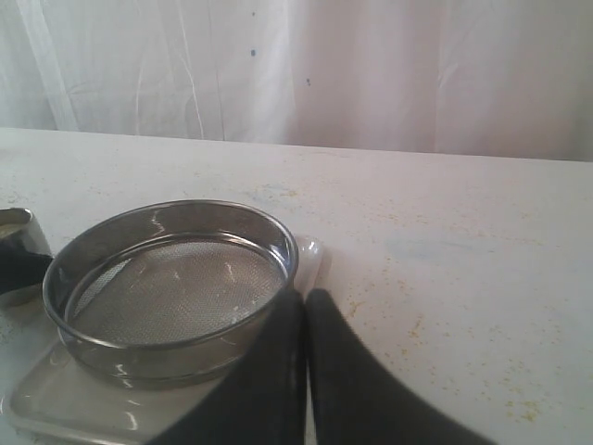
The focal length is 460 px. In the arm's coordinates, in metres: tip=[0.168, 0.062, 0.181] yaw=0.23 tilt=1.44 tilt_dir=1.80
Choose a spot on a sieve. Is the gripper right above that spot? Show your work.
Sieve: at (171, 279)
Where the gripper would land: below the image
Error right in the image ~ -0.122 m
Error up in the image ~ 0.270 m
Image right, in the arm's axes = (cos(yaw), sin(yaw)) = (cos(0.23), sin(0.23)) = (0.974, 0.228)
Image up, in the arm's axes = (-sin(yaw), cos(yaw)) = (-0.228, 0.974)
Move = error right * image right + error up * image up = -0.122 * (0.974, 0.228) + 0.270 * (-0.228, 0.974) = (-0.180, 0.235) m
New position = tip + move = (0.168, 0.062) + (-0.180, 0.235) = (-0.012, 0.297) m
Distance to move = sqrt((-0.180)**2 + 0.235**2) = 0.296 m
Lined up (within 0.02 m)? 0.296 >= 0.02, so no
